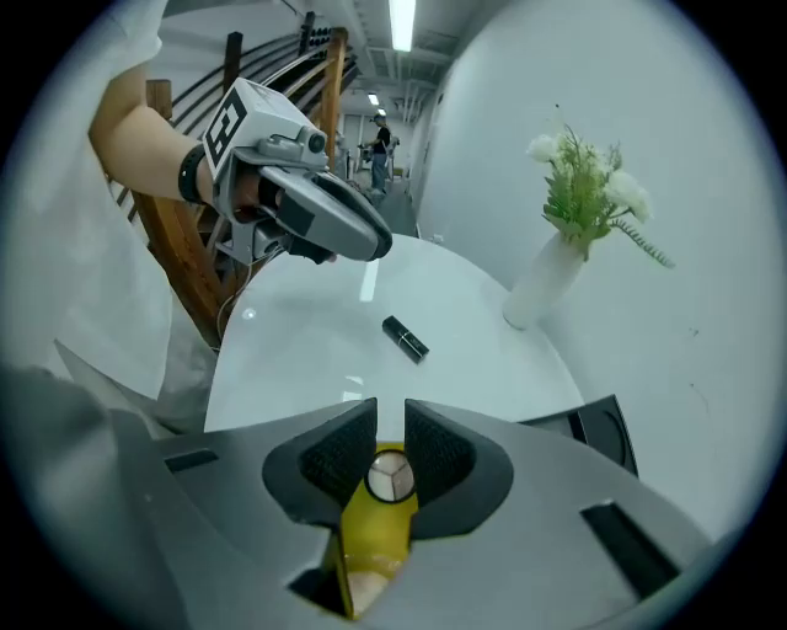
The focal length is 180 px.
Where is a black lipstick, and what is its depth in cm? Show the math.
Pixel: (405, 340)
Edges: (385, 319), (423, 357)
Span in pixels = sqrt((423 - 385)**2 + (357 - 319)**2) = 54 px
Physical span ~ 7.3 cm
Depth = focal length * physical span / span in pixels = 180 * 7.3 / 54 = 24.3 cm
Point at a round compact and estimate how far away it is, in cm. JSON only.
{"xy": [391, 479], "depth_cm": 13.0}
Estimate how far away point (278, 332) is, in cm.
23.5
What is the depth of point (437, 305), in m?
0.321
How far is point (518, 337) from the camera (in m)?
0.299
